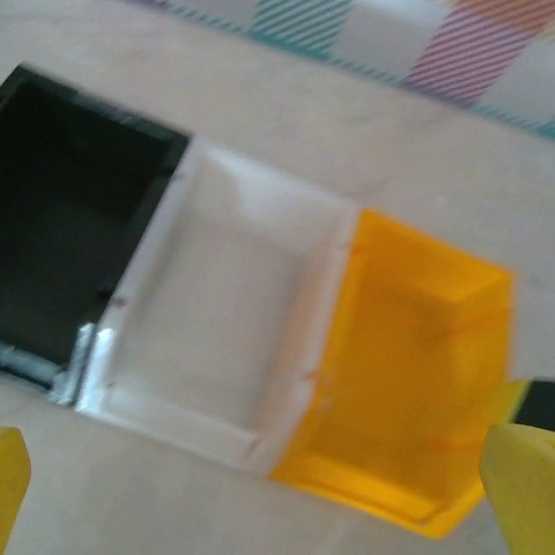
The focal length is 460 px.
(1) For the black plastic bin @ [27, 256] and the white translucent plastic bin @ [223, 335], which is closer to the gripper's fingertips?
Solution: white translucent plastic bin
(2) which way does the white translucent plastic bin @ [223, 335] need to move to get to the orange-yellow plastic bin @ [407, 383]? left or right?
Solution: right
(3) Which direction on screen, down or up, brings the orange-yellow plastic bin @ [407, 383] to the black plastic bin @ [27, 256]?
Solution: up
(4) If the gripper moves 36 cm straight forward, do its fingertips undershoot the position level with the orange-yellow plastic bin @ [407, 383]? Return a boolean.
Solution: false
